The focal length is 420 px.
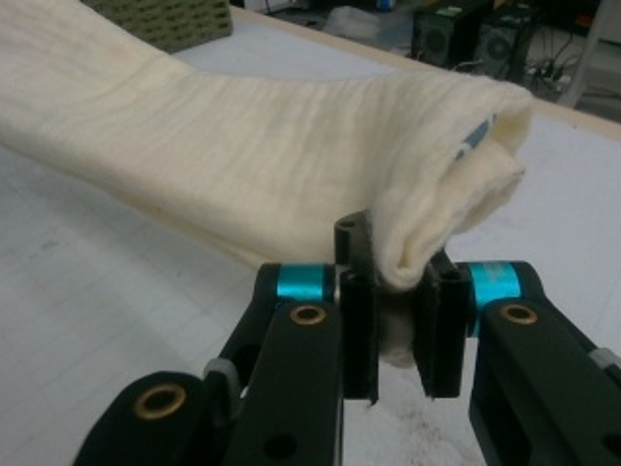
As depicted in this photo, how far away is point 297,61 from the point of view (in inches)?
17.61

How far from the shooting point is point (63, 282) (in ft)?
0.762

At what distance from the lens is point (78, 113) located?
0.161 metres

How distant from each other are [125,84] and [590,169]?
0.298 metres

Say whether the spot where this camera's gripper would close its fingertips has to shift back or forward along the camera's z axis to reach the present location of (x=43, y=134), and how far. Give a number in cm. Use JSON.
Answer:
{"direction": "forward", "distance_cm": 4.7}

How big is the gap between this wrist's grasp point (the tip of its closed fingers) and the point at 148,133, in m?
0.090

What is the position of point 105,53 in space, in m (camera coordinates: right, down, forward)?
(-0.084, -0.074, 0.179)

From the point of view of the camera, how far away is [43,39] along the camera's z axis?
0.184m

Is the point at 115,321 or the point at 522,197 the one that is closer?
the point at 115,321

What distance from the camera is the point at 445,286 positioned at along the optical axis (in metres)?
0.075

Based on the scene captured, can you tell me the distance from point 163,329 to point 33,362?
56 millimetres

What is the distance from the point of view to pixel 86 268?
0.239 m

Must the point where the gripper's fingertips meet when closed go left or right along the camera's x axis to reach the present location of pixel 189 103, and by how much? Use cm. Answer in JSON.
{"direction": "left", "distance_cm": 6.1}

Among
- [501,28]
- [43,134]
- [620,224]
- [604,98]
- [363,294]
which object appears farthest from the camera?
[604,98]

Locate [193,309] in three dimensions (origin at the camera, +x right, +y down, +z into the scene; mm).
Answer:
(-58, 38, 215)

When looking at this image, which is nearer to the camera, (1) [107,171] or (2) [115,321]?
(1) [107,171]

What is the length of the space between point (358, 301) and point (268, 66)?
1.344 feet

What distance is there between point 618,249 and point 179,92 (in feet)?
0.806

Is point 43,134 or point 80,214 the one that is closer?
point 43,134

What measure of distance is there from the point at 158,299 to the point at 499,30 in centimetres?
165.0

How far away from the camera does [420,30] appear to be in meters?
1.553

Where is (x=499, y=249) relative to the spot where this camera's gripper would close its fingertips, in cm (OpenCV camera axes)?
(9.1, 0.3, 12.4)

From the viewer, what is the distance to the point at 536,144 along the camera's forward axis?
313mm

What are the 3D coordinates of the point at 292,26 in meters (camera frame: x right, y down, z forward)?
(-0.024, -0.273, 0.557)

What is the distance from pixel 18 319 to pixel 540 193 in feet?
1.012

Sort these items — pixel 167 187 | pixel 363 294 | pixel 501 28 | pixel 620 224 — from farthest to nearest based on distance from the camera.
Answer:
pixel 501 28, pixel 620 224, pixel 167 187, pixel 363 294

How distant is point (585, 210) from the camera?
0.255 m
